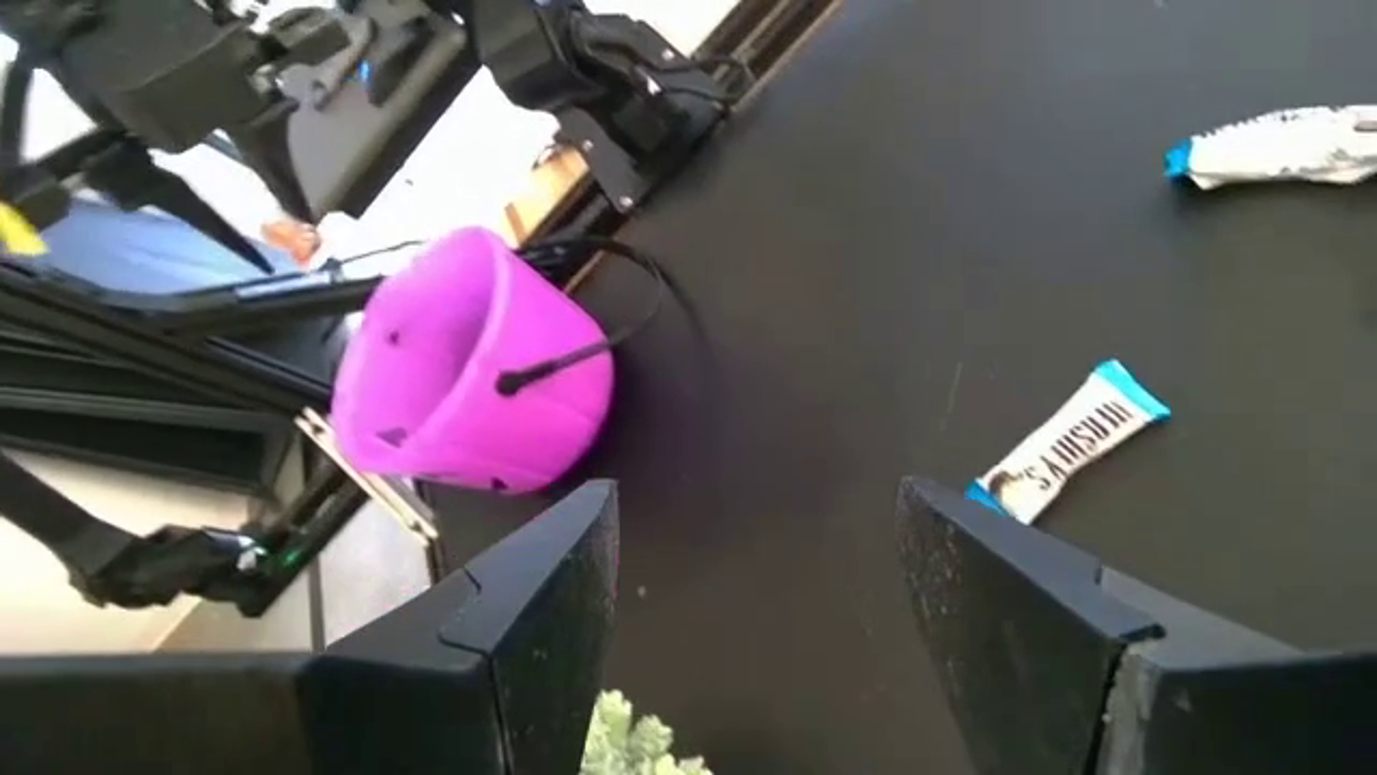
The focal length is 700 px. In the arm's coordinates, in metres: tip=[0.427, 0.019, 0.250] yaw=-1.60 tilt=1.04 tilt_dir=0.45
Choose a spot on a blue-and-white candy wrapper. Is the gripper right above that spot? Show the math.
Blue-and-white candy wrapper: at (1302, 143)
Where the gripper would land: (1108, 675)
Error right in the picture ≈ 0.131 m
Error up in the picture ≈ 0.202 m
Picture right, in the arm's axes = (cos(yaw), sin(yaw)) = (cos(-1.60), sin(-1.60)) = (-0.029, -1.000)
Picture up, in the arm's axes = (-sin(yaw), cos(yaw)) = (1.000, -0.029)
Move = error right × picture right + error up × picture up = 0.131 × (-0.029, -1.000) + 0.202 × (1.000, -0.029) = (0.198, -0.137) m
New position = tip + move = (0.427, 0.019) + (0.198, -0.137) = (0.625, -0.118) m
Length of the move = √(0.198² + (-0.137)²) = 0.241 m
Lined up (within 0.02 m)? 0.241 ≥ 0.02, so no
